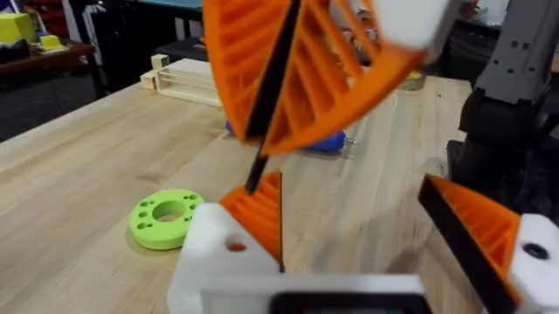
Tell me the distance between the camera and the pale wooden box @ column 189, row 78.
Approx. 70.1 centimetres
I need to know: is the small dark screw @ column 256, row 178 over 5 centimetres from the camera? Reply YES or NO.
YES
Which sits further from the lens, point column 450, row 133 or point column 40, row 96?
Point column 40, row 96
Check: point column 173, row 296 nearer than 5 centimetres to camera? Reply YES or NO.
NO
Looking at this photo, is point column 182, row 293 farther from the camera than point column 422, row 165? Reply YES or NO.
NO
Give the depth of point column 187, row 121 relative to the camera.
Approx. 61.5 centimetres
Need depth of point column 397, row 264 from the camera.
Approx. 34.7 centimetres
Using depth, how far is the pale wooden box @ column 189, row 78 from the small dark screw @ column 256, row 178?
Approx. 62.8 centimetres
